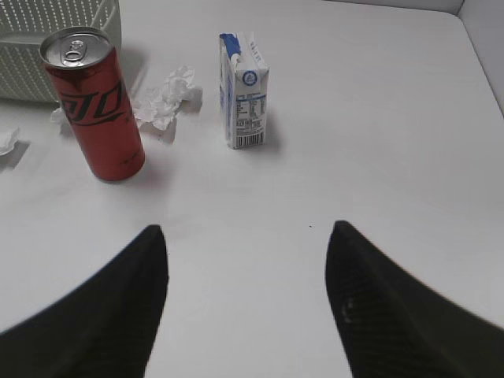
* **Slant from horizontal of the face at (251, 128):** 85 degrees
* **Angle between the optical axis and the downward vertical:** 37 degrees
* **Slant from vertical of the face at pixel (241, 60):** 82 degrees
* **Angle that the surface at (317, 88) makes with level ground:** 0 degrees
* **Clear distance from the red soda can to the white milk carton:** 86 millimeters
